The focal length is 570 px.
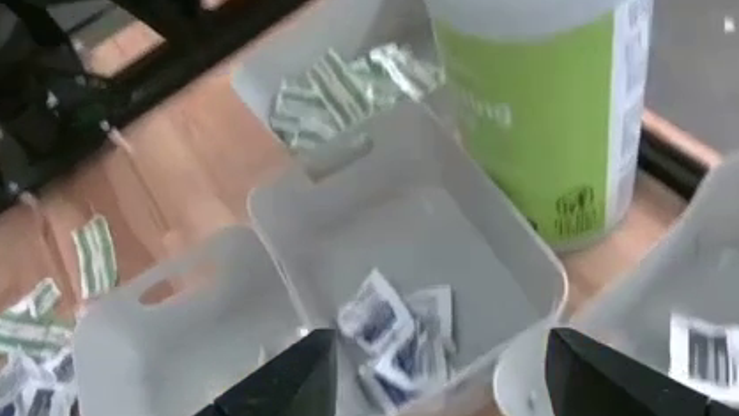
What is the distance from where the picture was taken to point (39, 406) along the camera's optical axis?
0.438 meters

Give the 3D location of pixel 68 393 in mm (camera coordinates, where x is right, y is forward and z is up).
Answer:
(-230, 433, -142)

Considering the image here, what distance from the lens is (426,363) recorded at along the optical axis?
0.346 metres

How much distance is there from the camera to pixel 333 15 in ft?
1.658

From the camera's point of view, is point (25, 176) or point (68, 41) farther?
point (68, 41)

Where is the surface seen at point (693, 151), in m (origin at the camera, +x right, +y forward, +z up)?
(0.218, 0.376, 0.038)

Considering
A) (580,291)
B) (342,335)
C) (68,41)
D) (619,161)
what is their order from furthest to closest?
(68,41), (342,335), (580,291), (619,161)

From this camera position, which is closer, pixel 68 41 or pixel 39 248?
pixel 39 248

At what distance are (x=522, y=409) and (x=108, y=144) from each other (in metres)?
0.511

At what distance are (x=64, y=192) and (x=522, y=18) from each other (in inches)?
20.37

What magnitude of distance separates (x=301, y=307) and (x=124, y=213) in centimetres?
27.3

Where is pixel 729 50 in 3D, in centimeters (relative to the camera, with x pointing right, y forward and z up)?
(97.6, 153.1, 42.7)

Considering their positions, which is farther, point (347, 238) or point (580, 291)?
point (347, 238)

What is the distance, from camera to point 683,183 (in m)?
0.370

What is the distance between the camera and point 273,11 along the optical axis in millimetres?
649

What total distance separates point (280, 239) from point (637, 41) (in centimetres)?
26.0

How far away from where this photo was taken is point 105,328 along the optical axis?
382 millimetres

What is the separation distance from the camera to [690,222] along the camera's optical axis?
0.311 metres

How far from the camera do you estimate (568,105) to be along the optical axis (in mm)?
275

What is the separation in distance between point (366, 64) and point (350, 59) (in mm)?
34

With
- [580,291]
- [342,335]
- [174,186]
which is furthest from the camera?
[174,186]

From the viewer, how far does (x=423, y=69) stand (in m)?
0.499

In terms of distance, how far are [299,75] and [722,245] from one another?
35.3cm
